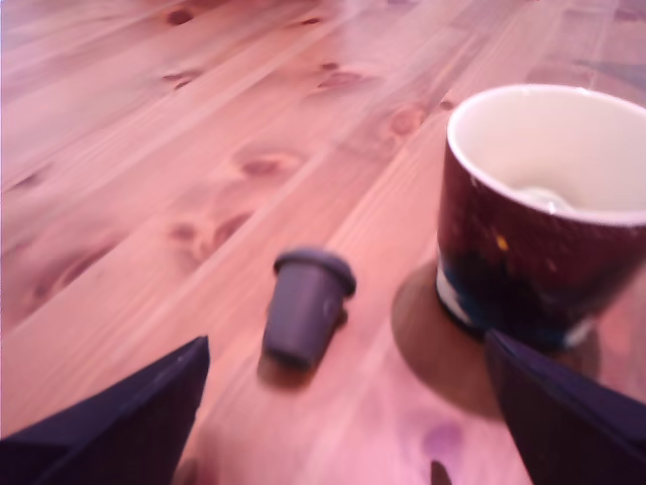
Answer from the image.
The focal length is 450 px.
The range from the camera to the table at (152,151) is 0.30 m.
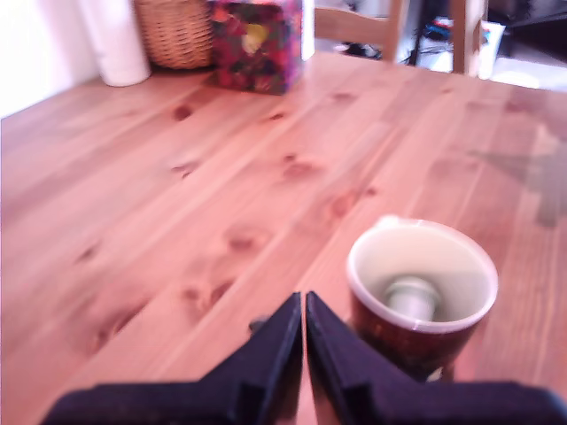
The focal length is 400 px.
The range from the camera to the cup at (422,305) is 0.26 m.
